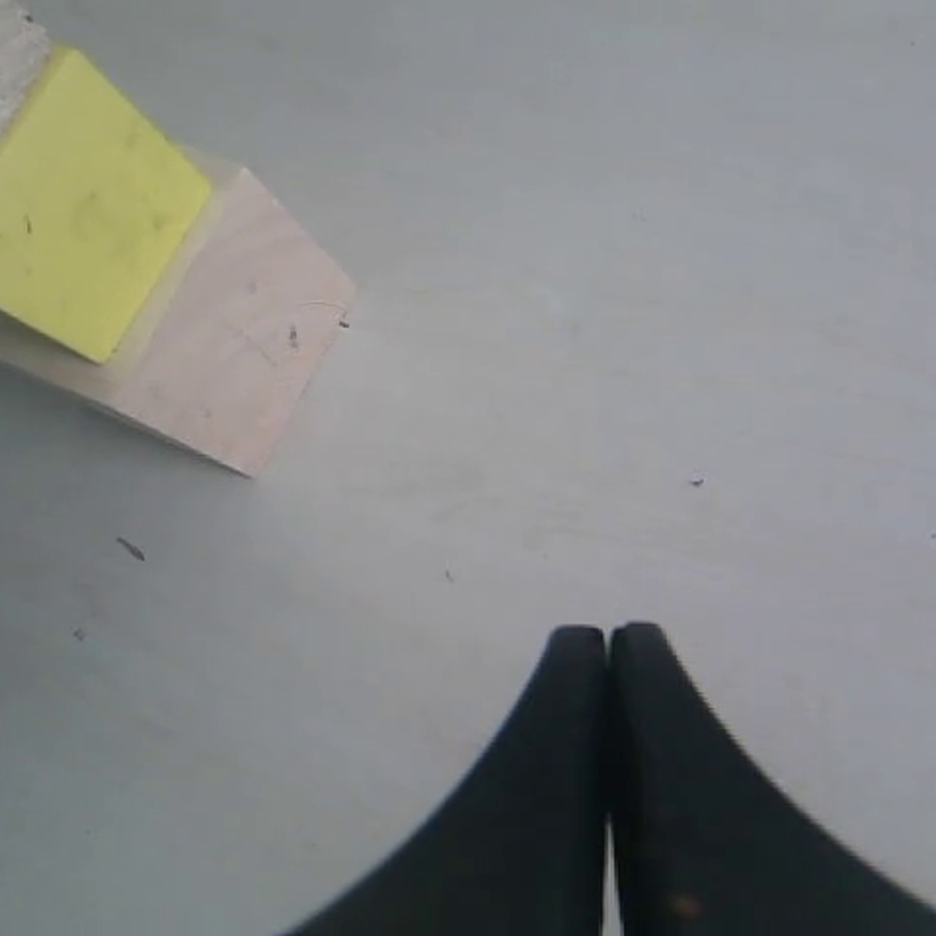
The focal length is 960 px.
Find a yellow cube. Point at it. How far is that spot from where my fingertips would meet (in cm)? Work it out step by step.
Where the fingertips would meet: at (607, 698), depth ≈ 12.0 cm
Yellow cube: at (82, 205), depth ≈ 24.2 cm
Forward = object depth − fingertip depth = 24.2 − 12.0 = 12.2 cm
Right of the fingertips ≈ -12.9 cm
Down from the fingertips ≈ -8.9 cm
Total distance = √(forward² + right² + down²) = √(12.2² + (-12.9)² + (-8.9)²) = 19.9 cm
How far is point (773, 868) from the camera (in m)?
0.068
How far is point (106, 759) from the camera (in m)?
0.316
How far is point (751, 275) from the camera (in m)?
0.327
